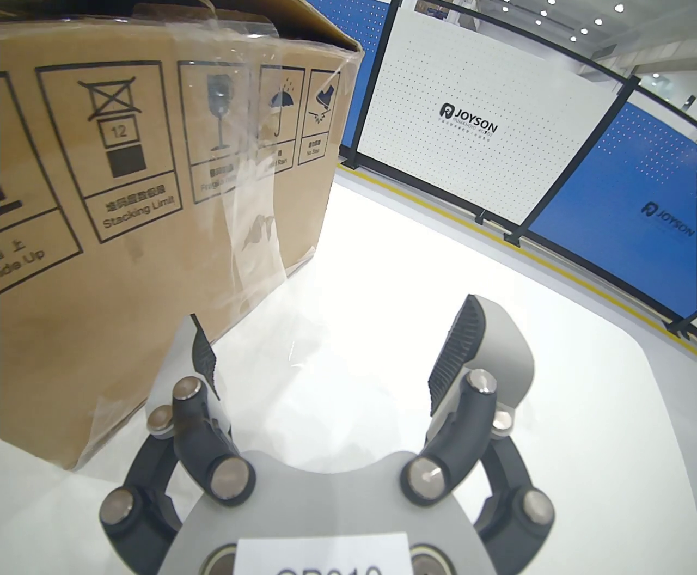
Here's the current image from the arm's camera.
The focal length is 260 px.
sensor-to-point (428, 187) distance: 7.0 feet
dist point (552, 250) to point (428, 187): 3.5 feet
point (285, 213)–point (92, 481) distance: 0.6 feet
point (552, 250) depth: 6.4 feet
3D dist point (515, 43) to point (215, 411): 7.6 feet
